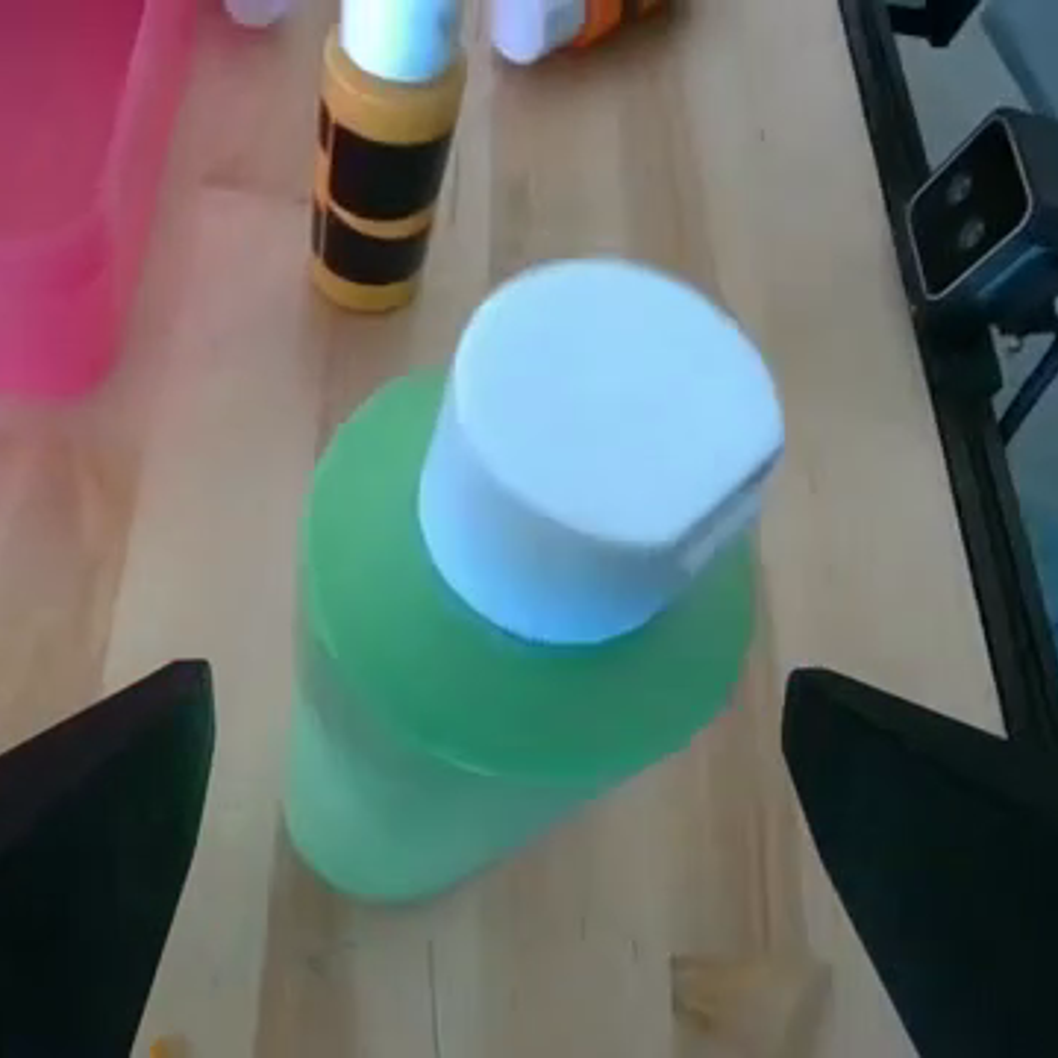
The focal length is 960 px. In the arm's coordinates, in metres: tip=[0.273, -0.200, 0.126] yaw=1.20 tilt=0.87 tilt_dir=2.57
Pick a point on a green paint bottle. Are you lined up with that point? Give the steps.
Green paint bottle: at (512, 636)
Going straight down, the gripper lands at: (505, 703)
Error right in the image: about -0.006 m
Error up in the image: about -0.001 m
Image right, in the arm's axes = (cos(yaw), sin(yaw)) = (cos(1.20), sin(1.20)) = (0.362, 0.932)
Image up, in the arm's axes = (-sin(yaw), cos(yaw)) = (-0.932, 0.362)
Move = error right * image right + error up * image up = -0.006 * (0.362, 0.932) + (-0.001) * (-0.932, 0.362) = (-0.001, -0.006) m
Target = tip + move = (0.273, -0.200) + (-0.001, -0.006) = (0.272, -0.206) m
Length of the move = sqrt((-0.001)^2 + (-0.006)^2) = 0.006 m
Lined up (within 0.02 m)? 0.006 < 0.02, so yes
